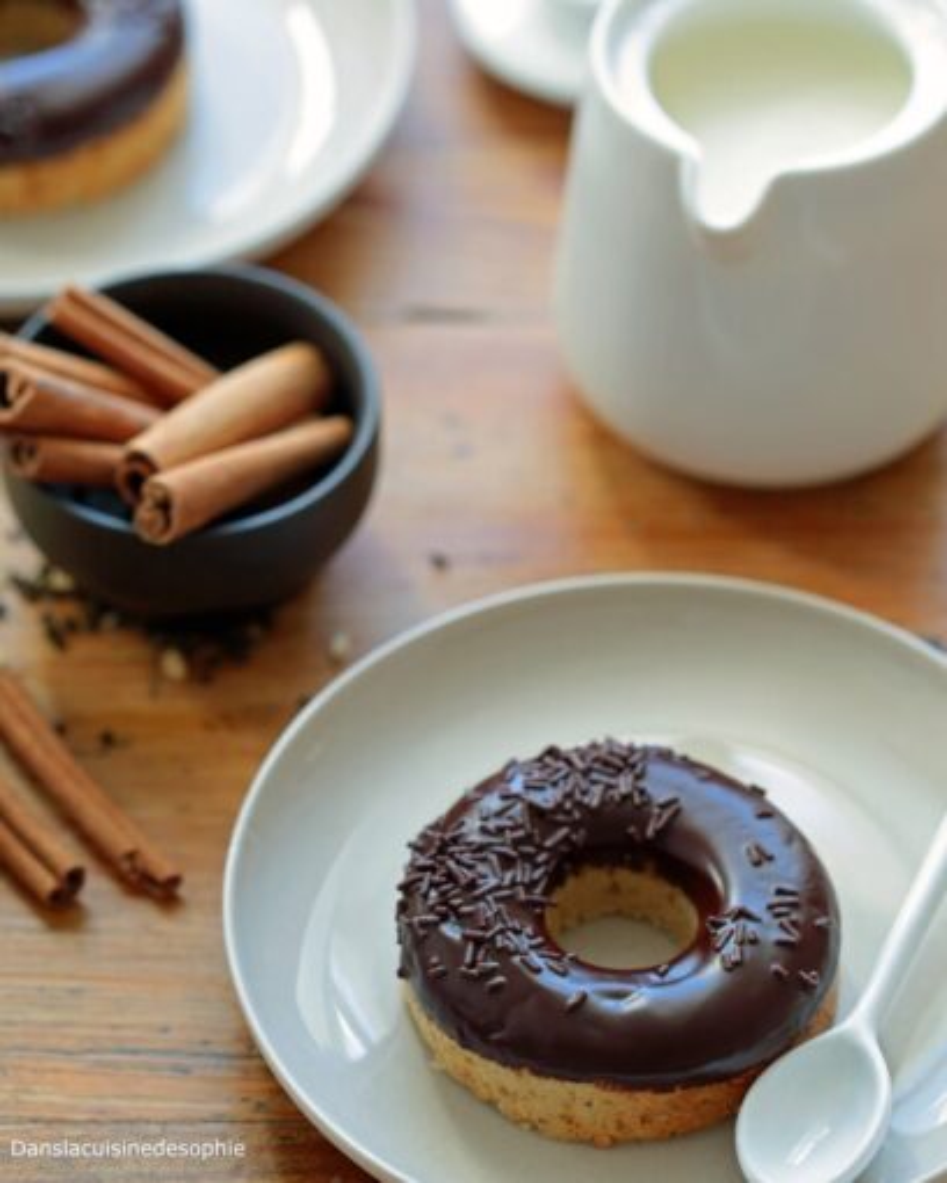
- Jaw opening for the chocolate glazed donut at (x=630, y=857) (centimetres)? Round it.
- About 8 centimeters.
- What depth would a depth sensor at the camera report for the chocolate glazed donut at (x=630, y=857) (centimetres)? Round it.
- About 58 centimeters.
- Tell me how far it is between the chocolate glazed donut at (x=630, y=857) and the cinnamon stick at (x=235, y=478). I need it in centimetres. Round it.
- About 11 centimeters.
